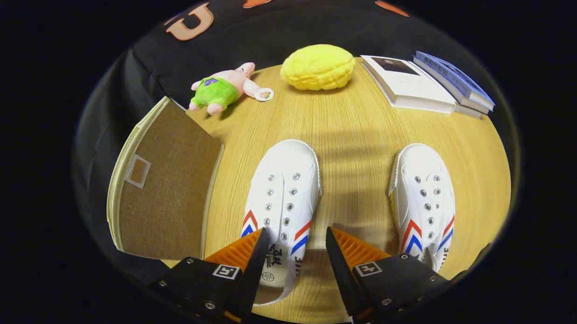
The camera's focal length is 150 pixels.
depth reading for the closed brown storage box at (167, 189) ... 17.3 centimeters
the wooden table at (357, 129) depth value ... 22.6 centimeters
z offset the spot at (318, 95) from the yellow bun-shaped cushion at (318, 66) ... 7.1 centimeters
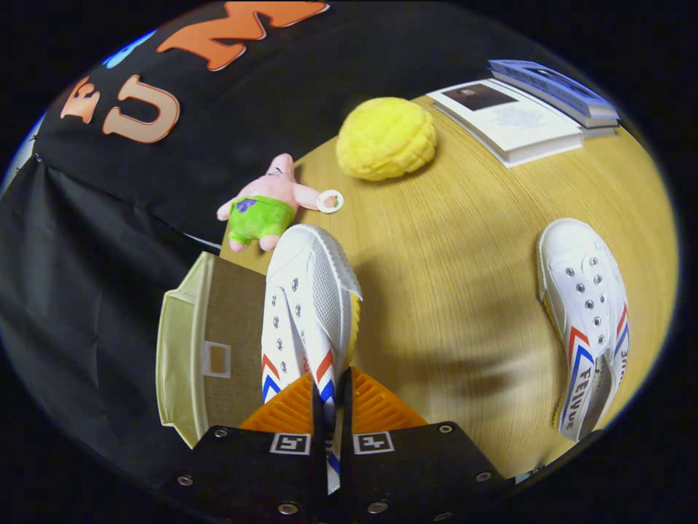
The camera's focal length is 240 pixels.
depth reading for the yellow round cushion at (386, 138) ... 26.0 centimeters
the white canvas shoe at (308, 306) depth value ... 12.6 centimeters
